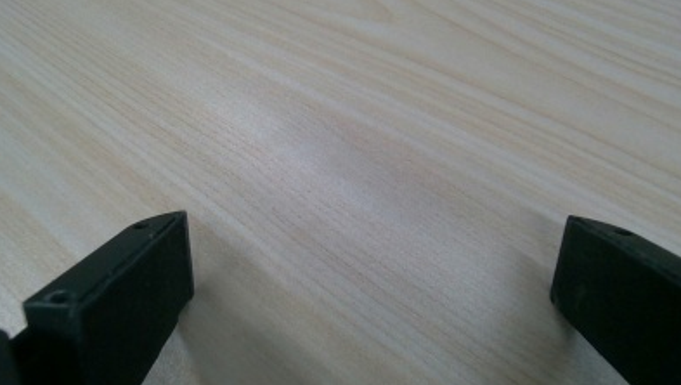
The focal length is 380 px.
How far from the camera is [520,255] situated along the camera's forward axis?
10.3cm

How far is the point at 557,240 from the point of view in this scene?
10.5cm

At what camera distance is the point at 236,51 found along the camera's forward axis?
0.14m

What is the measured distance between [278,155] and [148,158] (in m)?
0.04

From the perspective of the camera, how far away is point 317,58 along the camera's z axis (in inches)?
5.36

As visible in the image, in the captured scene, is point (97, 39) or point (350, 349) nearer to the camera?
point (350, 349)

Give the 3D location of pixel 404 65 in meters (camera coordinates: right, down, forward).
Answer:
(0.023, -0.045, 0.135)

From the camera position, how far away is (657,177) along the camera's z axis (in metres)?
0.12

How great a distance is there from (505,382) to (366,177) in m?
0.06

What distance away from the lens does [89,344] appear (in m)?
0.05

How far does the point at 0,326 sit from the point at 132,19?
0.11 metres

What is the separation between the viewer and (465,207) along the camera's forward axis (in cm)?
11.0

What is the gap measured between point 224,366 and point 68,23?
5.64 inches

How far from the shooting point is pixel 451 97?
0.13 metres

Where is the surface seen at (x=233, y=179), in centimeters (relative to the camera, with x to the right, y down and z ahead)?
(-3.2, -0.4, 11.3)

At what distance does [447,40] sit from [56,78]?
0.14 m

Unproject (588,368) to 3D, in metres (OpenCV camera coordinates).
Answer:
(0.059, 0.042, 0.090)

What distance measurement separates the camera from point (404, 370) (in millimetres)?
89

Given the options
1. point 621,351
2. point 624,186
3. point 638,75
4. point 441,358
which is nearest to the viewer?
point 621,351

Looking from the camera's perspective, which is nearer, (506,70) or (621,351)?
(621,351)

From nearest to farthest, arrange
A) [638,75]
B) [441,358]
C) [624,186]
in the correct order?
[441,358] < [624,186] < [638,75]

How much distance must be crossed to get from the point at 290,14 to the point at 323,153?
0.216 feet

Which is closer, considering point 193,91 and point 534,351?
point 534,351
